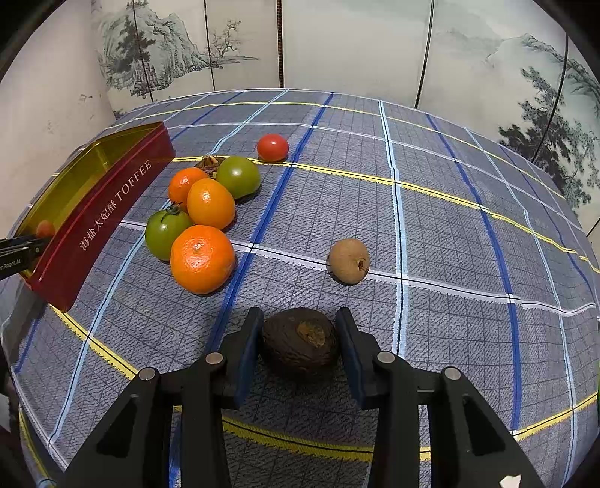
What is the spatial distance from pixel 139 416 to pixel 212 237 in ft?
0.328

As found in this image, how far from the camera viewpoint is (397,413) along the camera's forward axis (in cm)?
4.8

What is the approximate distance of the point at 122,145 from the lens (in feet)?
0.783

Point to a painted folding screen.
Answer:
(338,45)

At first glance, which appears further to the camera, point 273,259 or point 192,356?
point 273,259

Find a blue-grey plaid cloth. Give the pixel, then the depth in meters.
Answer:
(450, 244), 0.160 meters

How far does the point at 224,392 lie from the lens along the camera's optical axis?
0.203ft

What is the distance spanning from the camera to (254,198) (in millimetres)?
189

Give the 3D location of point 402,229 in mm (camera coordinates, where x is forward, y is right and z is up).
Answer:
(168, 82, 20)

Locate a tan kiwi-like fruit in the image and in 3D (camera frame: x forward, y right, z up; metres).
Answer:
(349, 260), at (0.127, 0.029, -0.003)

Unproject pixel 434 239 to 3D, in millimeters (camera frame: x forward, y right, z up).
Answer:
(163, 110, 13)

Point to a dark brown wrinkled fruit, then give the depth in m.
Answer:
(300,340), 0.094 m

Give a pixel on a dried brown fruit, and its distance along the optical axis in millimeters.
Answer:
(210,163), 186 millimeters

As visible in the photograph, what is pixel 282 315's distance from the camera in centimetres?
10.6

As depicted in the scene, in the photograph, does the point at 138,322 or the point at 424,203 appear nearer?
the point at 138,322

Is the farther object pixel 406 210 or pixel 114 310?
pixel 406 210

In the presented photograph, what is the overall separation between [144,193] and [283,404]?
23.7cm

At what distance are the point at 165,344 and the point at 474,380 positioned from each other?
7.63 inches

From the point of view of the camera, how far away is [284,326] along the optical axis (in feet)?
0.327

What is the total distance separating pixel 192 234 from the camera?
4.81 inches

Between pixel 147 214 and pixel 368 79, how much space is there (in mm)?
794

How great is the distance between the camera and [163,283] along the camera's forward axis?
0.460 ft

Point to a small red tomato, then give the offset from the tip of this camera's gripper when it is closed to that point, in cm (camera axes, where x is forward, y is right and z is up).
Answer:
(273,147), offset (7.7, -2.5, 14.0)
